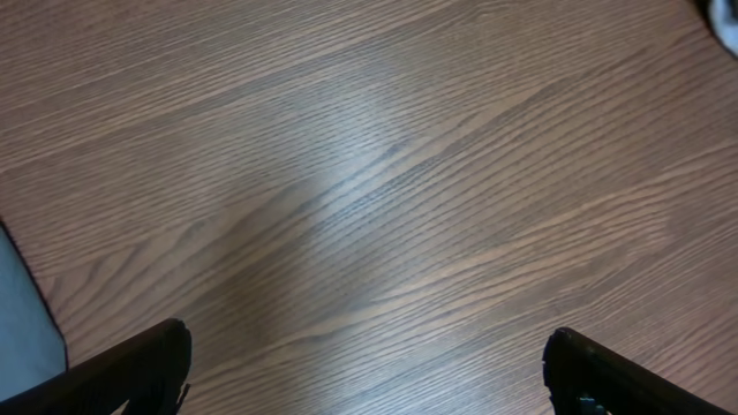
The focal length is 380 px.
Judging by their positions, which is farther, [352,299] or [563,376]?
[352,299]

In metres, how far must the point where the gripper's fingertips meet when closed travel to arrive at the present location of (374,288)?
0.240

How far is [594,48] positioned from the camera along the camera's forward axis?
360 millimetres

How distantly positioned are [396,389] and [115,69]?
359mm

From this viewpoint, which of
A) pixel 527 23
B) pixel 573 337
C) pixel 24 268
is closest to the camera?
pixel 573 337

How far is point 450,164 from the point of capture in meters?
0.341

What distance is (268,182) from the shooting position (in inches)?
12.51

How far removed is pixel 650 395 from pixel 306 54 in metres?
0.322

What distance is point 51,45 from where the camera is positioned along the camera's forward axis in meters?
0.292

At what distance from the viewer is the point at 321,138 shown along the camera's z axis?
32.4cm

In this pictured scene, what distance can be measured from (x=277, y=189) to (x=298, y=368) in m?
0.156

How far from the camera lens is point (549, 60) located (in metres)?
0.353

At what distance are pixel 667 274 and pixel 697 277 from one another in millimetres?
35

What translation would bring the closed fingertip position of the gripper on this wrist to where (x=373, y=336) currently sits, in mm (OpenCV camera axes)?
(3, 80, 237)

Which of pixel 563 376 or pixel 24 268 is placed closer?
pixel 563 376

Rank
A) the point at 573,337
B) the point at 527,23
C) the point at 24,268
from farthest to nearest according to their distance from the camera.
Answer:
the point at 527,23, the point at 24,268, the point at 573,337

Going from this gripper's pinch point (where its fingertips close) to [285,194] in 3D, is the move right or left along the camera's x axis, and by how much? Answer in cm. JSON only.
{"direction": "left", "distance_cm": 7.2}

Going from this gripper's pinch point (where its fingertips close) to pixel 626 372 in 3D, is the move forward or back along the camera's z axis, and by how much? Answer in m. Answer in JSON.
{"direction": "back", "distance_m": 0.027}

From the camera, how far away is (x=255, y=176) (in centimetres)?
31.6

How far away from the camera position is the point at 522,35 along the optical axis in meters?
0.349

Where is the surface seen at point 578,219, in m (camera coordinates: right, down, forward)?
(0.201, 0.011, 0.360)

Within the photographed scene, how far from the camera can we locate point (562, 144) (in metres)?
0.356

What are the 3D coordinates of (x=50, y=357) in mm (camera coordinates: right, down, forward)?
(-244, 114, 282)

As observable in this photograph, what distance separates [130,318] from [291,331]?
13.0 centimetres

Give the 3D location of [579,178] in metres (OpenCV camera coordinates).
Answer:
(0.202, -0.029, 0.359)

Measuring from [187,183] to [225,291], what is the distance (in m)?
0.095
